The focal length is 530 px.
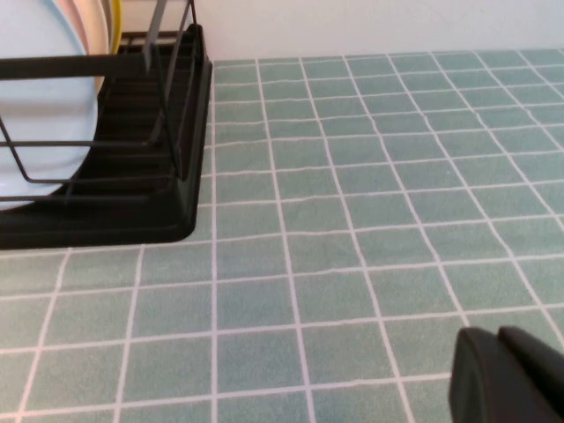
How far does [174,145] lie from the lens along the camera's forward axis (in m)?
0.34

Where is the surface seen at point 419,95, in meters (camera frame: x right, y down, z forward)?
(0.131, -0.112, 0.488)

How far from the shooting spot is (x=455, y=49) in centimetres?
55.5

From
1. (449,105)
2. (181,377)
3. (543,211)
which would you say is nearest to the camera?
(181,377)

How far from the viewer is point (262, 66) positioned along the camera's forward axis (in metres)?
0.53

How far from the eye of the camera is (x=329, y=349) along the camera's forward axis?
28.4 cm

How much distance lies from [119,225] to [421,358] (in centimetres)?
19.5

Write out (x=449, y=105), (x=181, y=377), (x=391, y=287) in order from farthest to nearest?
(x=449, y=105) → (x=391, y=287) → (x=181, y=377)

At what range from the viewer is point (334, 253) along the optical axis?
338mm

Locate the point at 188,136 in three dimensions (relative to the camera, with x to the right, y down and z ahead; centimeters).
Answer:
(-6.4, -6.0, 39.0)

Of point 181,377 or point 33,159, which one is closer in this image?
point 181,377

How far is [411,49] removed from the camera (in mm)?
550

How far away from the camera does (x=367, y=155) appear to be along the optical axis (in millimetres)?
418

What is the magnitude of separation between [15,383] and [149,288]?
0.08 metres

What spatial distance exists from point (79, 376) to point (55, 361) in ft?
0.06

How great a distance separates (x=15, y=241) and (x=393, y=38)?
39.8cm

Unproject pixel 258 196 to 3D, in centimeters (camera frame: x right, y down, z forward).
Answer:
(-1.2, -1.5, 37.7)

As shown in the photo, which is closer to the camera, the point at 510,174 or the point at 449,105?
the point at 510,174

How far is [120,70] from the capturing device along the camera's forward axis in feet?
0.90

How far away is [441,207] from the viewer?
0.37 m

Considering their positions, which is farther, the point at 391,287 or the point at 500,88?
the point at 500,88

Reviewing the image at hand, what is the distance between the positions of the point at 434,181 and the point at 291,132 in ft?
0.40

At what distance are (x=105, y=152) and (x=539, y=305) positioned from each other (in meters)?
0.30
